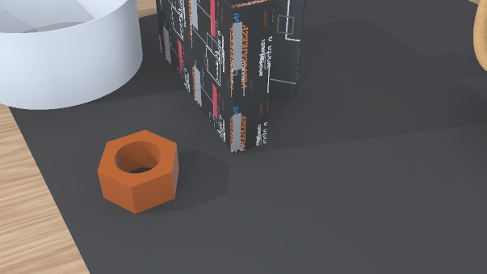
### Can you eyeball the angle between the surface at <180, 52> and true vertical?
0°

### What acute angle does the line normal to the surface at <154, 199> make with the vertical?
90°

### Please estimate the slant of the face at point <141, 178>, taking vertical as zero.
89°

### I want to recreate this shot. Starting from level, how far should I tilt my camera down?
41°

